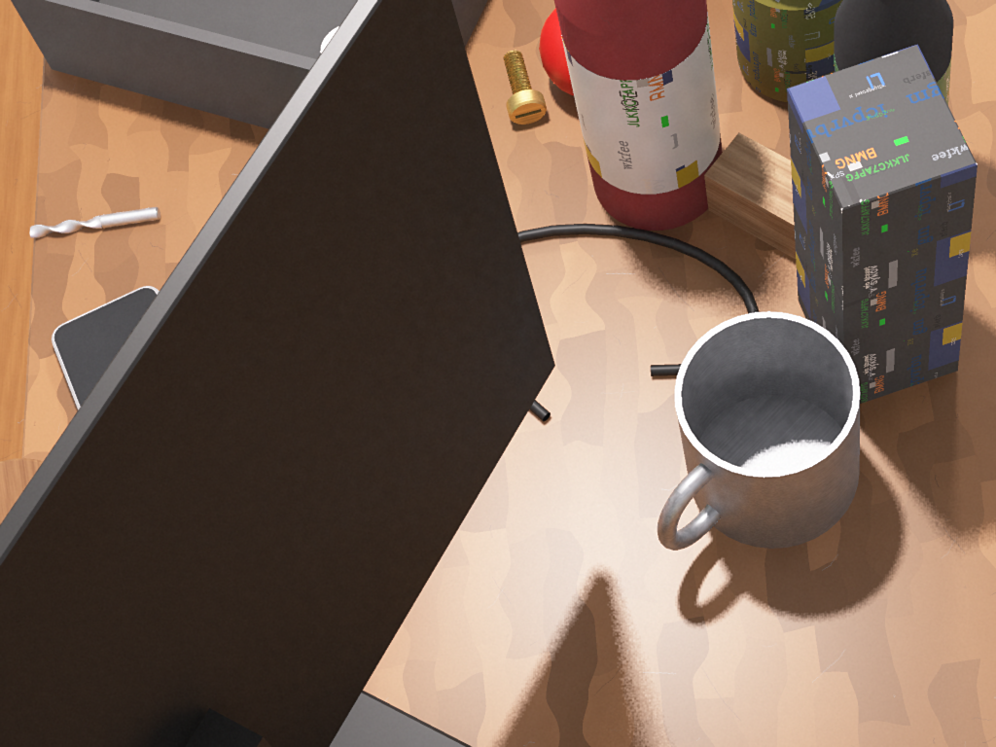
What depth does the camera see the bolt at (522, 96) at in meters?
roughly 1.209 metres
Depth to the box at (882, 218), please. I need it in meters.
roughly 0.947 metres
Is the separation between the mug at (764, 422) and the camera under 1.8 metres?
yes
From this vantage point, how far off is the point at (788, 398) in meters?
roughly 1.117 metres
